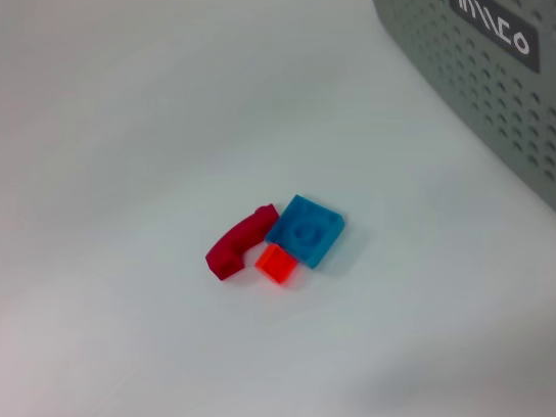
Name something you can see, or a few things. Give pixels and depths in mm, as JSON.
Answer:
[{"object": "blue block", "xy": [305, 230], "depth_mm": 336}, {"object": "curved red block", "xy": [239, 242], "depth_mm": 345}, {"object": "small orange block", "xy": [277, 263], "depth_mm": 330}]

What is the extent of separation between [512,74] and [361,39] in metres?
0.170

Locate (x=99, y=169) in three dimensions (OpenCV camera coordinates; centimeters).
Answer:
(-12.4, -2.7, 43.2)

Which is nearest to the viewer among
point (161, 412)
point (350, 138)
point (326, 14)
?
point (161, 412)

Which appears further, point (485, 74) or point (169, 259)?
point (169, 259)

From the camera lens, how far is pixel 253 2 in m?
0.464

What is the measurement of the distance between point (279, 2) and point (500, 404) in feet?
1.029

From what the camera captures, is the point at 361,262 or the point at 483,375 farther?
the point at 361,262

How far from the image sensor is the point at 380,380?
0.290 meters

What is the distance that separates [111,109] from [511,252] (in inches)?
11.81

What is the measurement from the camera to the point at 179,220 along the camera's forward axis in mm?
383

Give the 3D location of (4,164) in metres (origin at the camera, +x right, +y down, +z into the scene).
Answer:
(-0.207, -0.034, 0.472)

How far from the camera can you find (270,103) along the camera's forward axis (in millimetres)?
406

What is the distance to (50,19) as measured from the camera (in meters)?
0.551

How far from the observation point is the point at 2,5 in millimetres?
594

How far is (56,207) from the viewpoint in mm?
428

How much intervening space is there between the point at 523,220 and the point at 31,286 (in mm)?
297

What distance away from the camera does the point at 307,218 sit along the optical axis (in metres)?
0.339
